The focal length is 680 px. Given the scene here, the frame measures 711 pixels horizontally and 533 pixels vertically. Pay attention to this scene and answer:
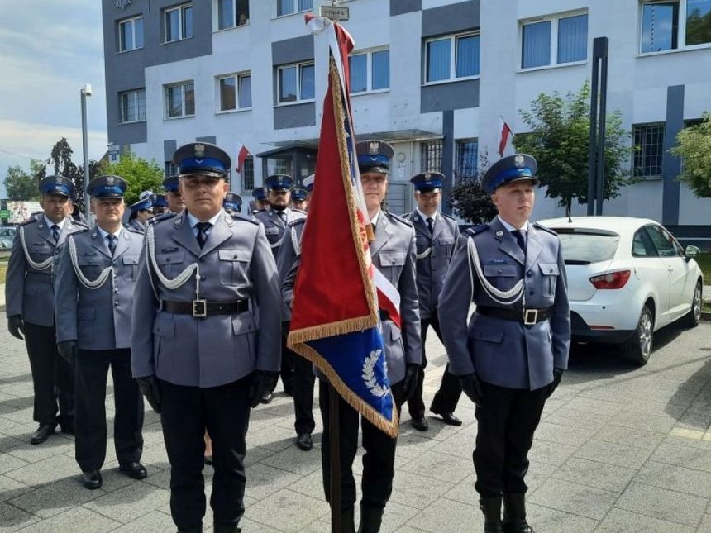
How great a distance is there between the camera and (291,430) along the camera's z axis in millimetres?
5695

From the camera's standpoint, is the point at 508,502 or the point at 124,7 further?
the point at 124,7

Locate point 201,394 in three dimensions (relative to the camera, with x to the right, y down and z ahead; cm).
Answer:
(-76, 63, 331)

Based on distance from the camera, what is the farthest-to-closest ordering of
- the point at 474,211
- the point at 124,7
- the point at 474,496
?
1. the point at 124,7
2. the point at 474,211
3. the point at 474,496

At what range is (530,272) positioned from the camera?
11.8 feet

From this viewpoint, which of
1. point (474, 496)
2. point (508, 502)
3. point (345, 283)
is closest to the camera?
point (345, 283)

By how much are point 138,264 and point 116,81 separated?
98.1 feet

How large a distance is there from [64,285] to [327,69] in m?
2.69

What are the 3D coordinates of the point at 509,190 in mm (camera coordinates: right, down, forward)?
(806, -398, 3607)

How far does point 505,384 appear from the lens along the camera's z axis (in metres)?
3.50

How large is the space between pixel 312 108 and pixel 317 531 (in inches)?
919

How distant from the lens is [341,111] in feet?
9.94

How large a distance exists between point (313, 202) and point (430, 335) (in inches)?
293

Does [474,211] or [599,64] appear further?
[474,211]

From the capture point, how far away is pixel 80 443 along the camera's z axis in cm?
451

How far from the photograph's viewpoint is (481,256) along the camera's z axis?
3629mm

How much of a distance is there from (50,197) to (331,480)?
3.99 metres

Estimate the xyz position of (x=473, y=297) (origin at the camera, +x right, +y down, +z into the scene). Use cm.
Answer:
(62, 16, 364)

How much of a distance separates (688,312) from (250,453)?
23.3 feet

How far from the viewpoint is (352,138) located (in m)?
3.15

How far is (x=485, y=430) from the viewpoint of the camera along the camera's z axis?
3573mm

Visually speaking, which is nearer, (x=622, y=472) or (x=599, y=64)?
(x=622, y=472)

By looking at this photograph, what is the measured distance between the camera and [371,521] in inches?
136
